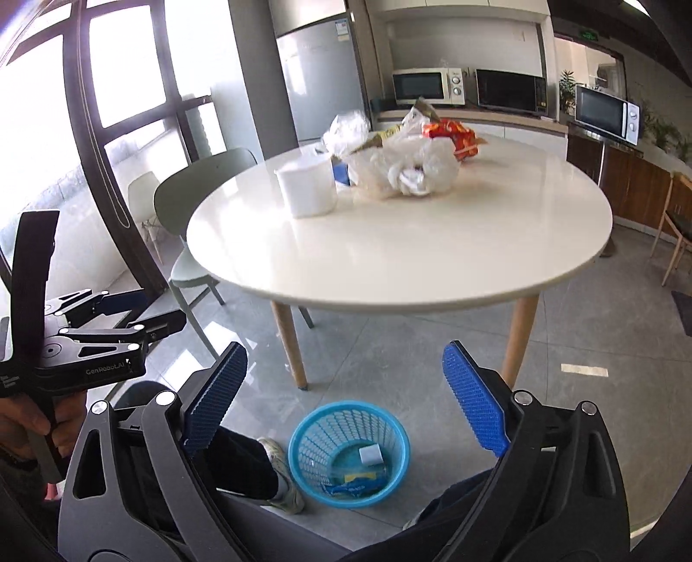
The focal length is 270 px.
<question>Depth comparison between the white round table at column 411, row 259 and the surface at column 516, row 422: which is farther?</question>
<answer>The white round table at column 411, row 259, by depth.</answer>
<question>Depth comparison between the white square cup at column 307, row 185 and the small white block at column 371, row 454: which is farther?</question>
<answer>The small white block, by depth.</answer>
<question>Depth comparison between the crumpled white plastic bag at column 411, row 166 and the surface at column 302, row 479: which is farther?</question>
<answer>The surface at column 302, row 479, by depth.</answer>
<question>Depth comparison between the surface at column 549, row 232 and the surface at column 207, row 317: which is farther?</question>
<answer>The surface at column 207, row 317, by depth.</answer>
